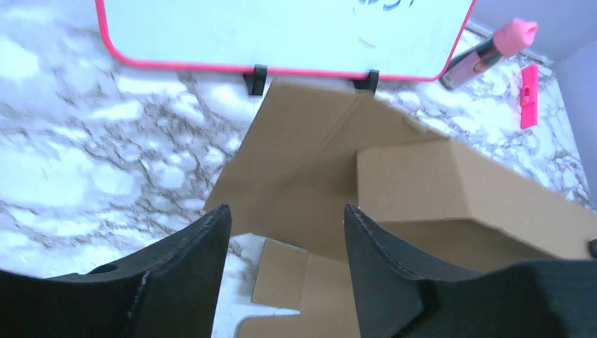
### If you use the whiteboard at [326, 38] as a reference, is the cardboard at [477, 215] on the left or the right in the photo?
right

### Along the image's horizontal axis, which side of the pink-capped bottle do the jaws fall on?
left

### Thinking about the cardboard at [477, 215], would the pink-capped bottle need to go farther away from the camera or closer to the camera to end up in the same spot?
closer

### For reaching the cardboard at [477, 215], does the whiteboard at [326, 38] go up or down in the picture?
down

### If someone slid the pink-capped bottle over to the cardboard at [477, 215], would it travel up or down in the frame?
down

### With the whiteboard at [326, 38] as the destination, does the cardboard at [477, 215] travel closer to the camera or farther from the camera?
farther

